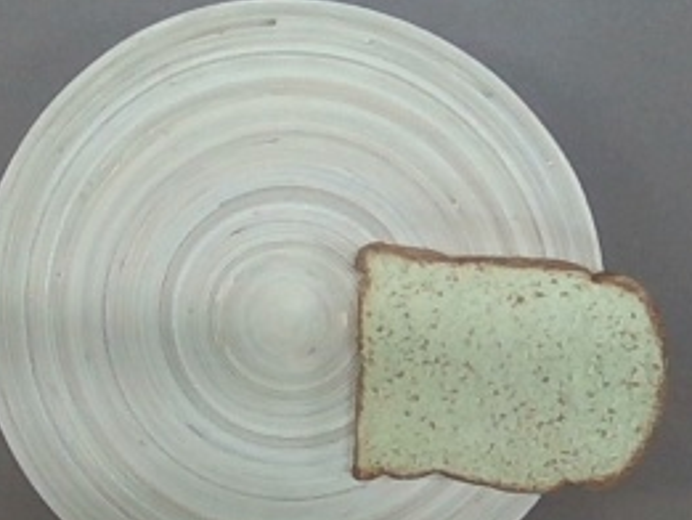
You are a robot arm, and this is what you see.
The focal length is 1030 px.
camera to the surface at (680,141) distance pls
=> 0.520 metres
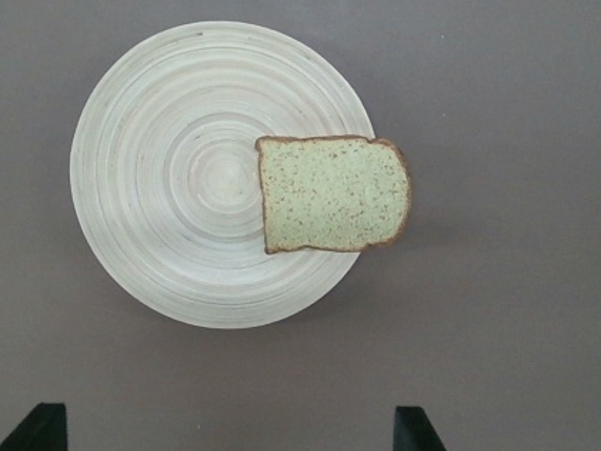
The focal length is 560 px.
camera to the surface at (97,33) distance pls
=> 0.531 metres
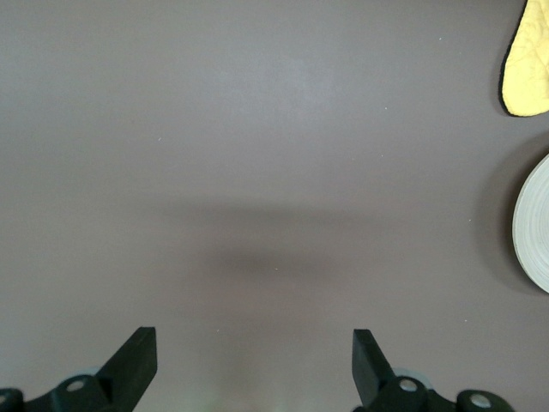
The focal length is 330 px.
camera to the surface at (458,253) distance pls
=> 0.581 metres
